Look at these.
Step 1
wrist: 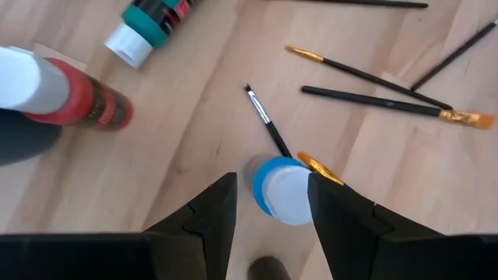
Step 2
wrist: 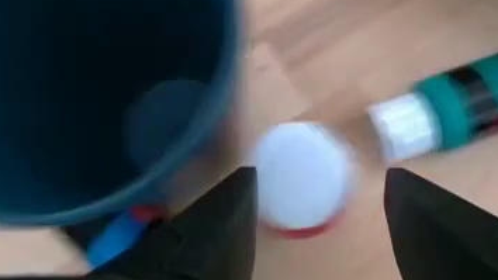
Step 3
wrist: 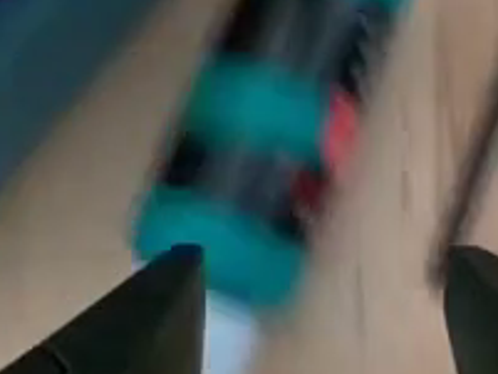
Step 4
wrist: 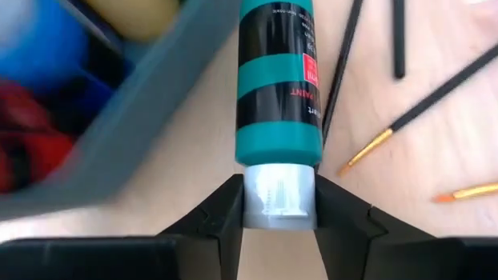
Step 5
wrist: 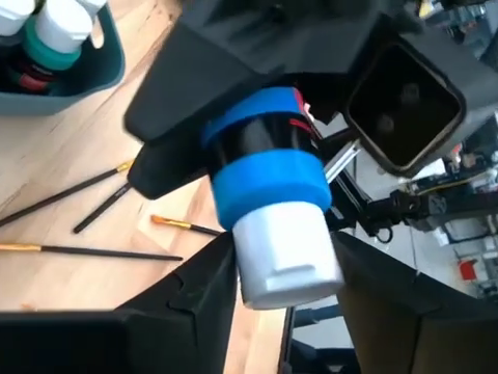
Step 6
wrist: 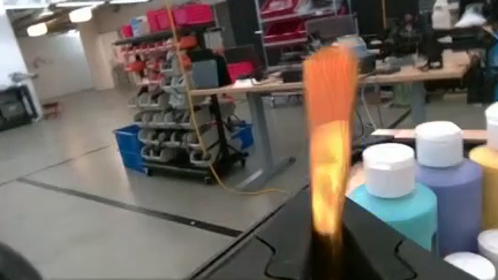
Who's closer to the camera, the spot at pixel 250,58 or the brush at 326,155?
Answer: the brush at 326,155
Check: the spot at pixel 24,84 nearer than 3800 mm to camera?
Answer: no
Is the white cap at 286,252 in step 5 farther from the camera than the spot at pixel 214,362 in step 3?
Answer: no
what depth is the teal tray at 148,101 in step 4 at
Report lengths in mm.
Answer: 119 mm
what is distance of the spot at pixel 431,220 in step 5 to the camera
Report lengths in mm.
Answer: 686 mm
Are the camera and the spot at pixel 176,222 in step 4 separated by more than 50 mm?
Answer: yes
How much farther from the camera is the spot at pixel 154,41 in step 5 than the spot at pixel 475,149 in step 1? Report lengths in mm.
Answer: 188 mm
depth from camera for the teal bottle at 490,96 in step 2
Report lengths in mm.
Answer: 177 mm
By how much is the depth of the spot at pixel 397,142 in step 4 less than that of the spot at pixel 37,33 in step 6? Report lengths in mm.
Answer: 5398 mm
